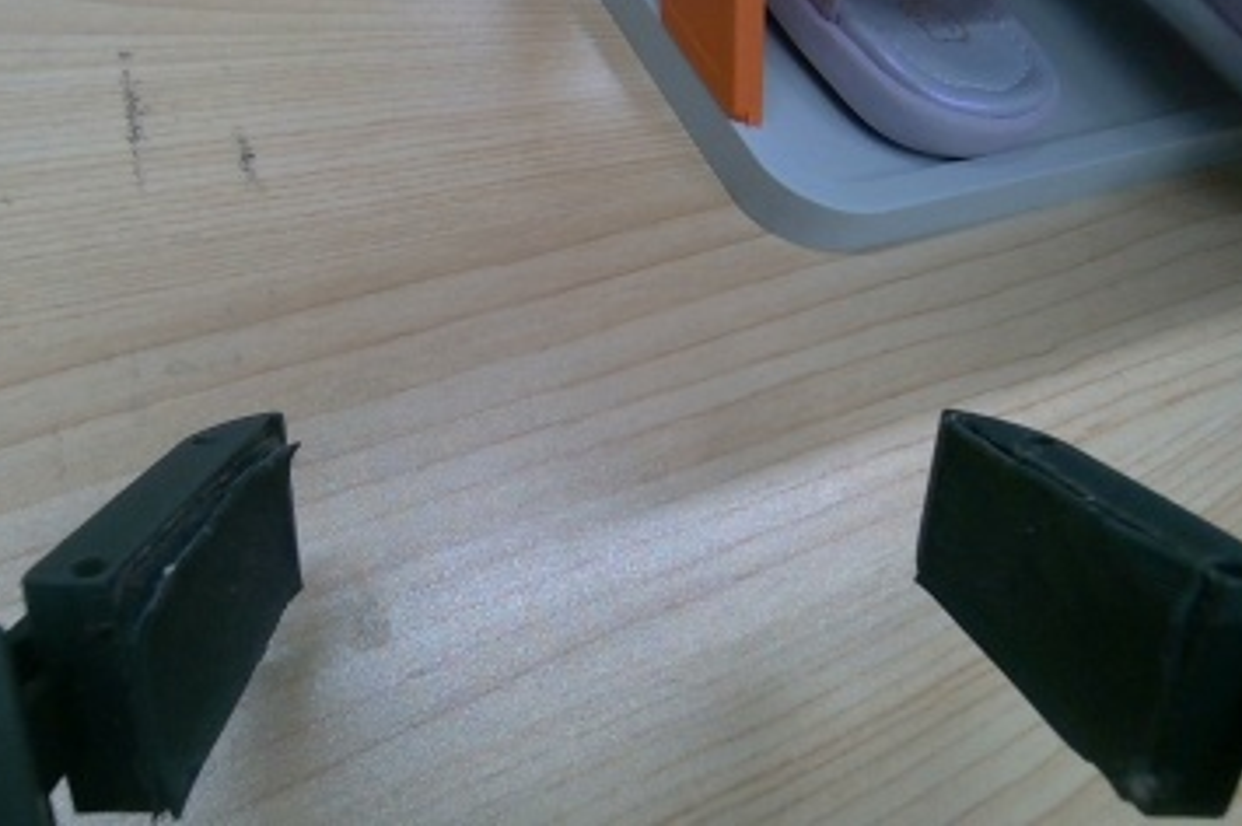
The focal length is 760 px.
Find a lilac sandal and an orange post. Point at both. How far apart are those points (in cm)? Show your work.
Lilac sandal: at (935, 64), depth ≈ 16.4 cm
Orange post: at (722, 57), depth ≈ 16.1 cm
Offset in the image plane ≈ 4.7 cm
Depth offset = 16.4 − 16.1 = 0.3 cm
Distance = √(offset in the image plane² + depth offset²) = √(4.7² + 0.3²) = 4.7 cm
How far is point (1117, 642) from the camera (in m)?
0.07
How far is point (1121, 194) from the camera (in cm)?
19.0
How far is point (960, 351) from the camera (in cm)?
15.7
